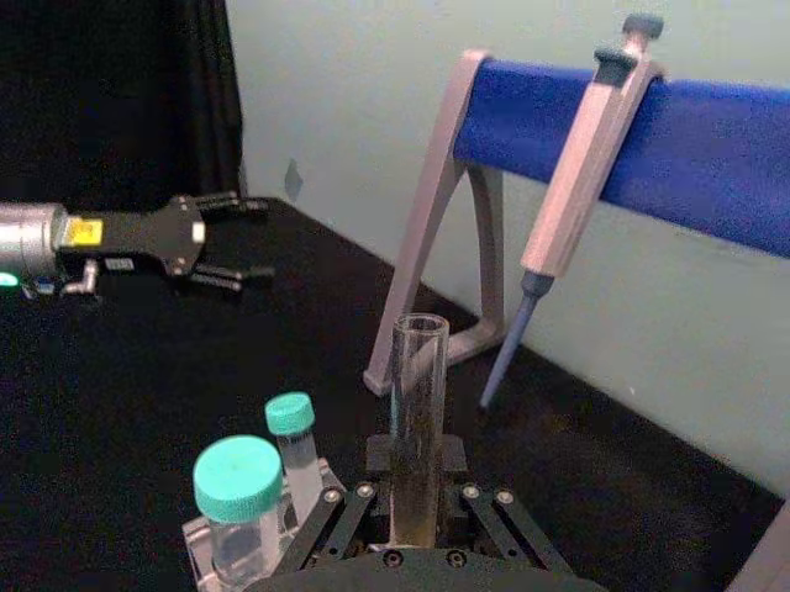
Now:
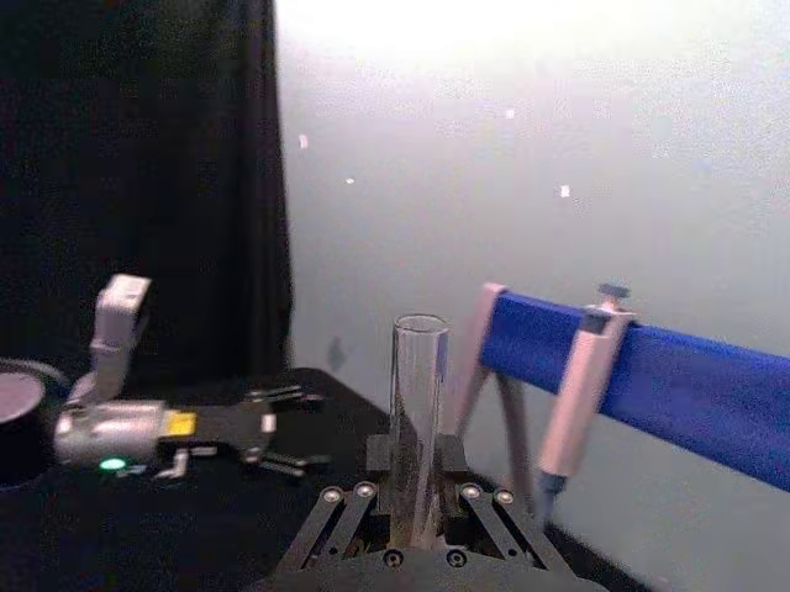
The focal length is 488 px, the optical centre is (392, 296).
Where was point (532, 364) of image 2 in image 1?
[518, 150]
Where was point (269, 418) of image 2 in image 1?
[199, 227]
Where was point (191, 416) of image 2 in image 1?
[98, 223]
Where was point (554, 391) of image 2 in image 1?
[546, 178]
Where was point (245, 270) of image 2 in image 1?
[181, 82]
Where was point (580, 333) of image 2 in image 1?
[591, 89]
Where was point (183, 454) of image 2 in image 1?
[93, 266]
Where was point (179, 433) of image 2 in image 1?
[84, 242]
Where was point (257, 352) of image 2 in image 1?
[206, 181]
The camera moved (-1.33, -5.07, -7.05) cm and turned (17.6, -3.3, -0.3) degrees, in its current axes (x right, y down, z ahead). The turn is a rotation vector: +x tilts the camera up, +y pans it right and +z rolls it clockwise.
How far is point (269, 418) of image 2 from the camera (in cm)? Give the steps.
In image 1: (199, 227)
Lens distortion: small
Corrected for the turn = (199, 227) rotated by (-17.6, 3.3, 0.3) degrees = (230, 377)
Shift in y = 377 − 418 = -41 px
Pixels from centre = 377 − 296 = 81 px
Depth = (focal length × move down − pixels from centre × move ahead) / shift = (488 × (-5.07) − 81 × (-7.05)) / (-41) = (-2474.16 − (-571.05)) / (-41) = -1903.11 / (-41) = 46.4 cm
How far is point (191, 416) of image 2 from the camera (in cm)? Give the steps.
In image 1: (98, 223)
Lens distortion: small
Corrected for the turn = (98, 223) rotated by (-17.6, 3.3, 0.3) degrees = (135, 373)
Shift in x = 135 − 191 = -56 px
Pixels from centre = 135 − 392 = -257 px
Depth = (focal length × move right − pixels from centre × move ahead) / shift = (488 × (-1.33) − (-257) × (-7.05)) / (-56) = (-649.04 − 1811.85) / (-56) = -2460.89 / (-56) = 43.9 cm
